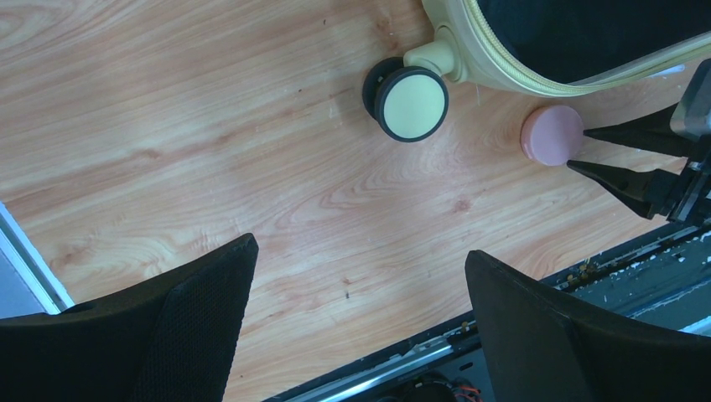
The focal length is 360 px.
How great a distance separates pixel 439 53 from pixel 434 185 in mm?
120

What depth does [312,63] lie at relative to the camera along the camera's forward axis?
0.287 m

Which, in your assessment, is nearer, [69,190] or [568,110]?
[69,190]

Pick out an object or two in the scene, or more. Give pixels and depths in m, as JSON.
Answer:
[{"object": "cream-and-black wheel", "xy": [411, 102], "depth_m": 0.257}]

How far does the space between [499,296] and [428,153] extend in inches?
8.82

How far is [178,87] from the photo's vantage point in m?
0.273

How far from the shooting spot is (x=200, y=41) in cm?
26.8

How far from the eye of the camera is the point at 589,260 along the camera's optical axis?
399mm

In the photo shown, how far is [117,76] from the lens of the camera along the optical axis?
0.263m

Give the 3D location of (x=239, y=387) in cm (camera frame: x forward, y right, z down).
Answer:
(35.0, -11.9, 17.8)

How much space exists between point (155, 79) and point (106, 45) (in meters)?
0.037

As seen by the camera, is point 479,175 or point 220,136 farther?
point 479,175

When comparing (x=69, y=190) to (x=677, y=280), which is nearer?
(x=69, y=190)

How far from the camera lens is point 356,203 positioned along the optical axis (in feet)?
1.066

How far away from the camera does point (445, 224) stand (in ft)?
1.142

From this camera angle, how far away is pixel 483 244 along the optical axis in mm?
362

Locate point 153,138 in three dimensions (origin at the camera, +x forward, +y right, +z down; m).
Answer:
(0.279, -0.162, -0.051)

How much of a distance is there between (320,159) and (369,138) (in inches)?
1.79
